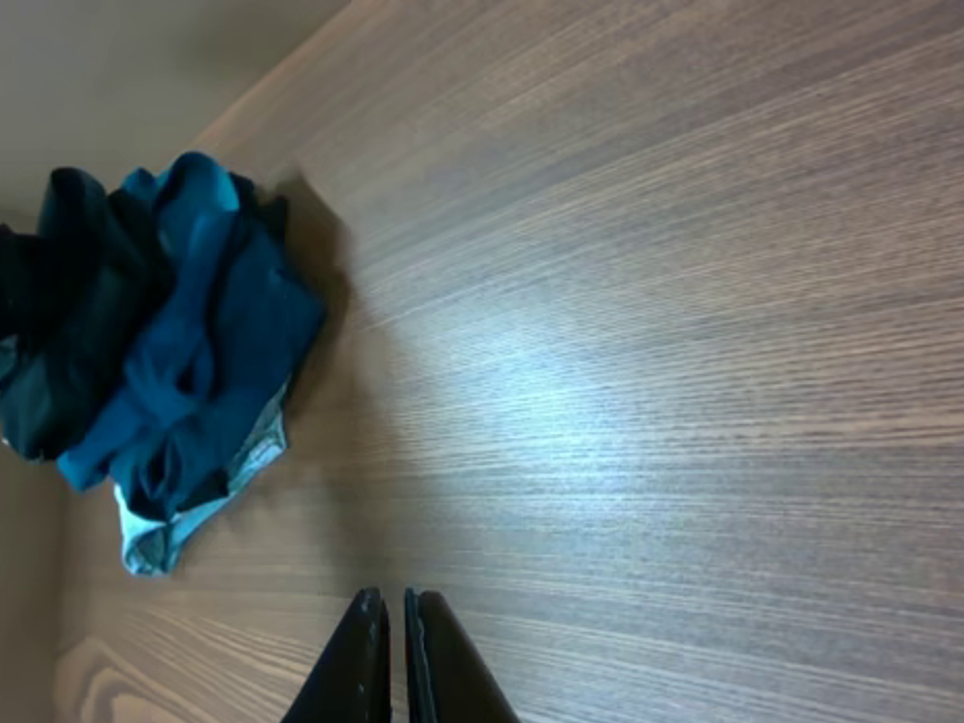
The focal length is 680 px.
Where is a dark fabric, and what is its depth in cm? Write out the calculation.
Position in the image: (92, 221)
Opposite edges: (34, 458), (124, 192)
Apparent span = √((124 - 34)² + (458 - 192)²) = 281 px
Physical span ≈ 21.0 cm
Distance = focal length × physical span / apparent span = 680 × 21.0 / 281 = 50.8 cm
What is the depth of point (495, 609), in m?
0.366
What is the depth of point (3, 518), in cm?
85.3
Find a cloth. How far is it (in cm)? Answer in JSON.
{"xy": [152, 539], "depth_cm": 61.6}
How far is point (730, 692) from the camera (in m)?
0.275
